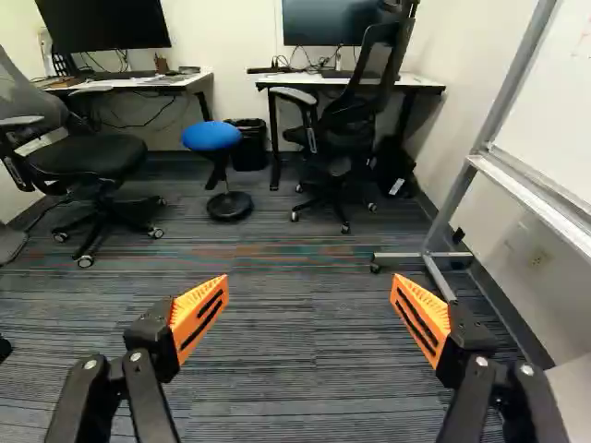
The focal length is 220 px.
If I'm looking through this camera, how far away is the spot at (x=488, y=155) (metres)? 0.778
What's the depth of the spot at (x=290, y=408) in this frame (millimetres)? 785
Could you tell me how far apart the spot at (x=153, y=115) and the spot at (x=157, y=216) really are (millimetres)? 1123
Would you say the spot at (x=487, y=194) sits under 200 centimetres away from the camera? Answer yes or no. yes
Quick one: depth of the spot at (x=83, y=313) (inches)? 40.6
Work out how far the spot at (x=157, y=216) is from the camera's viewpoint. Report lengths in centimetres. 159.2
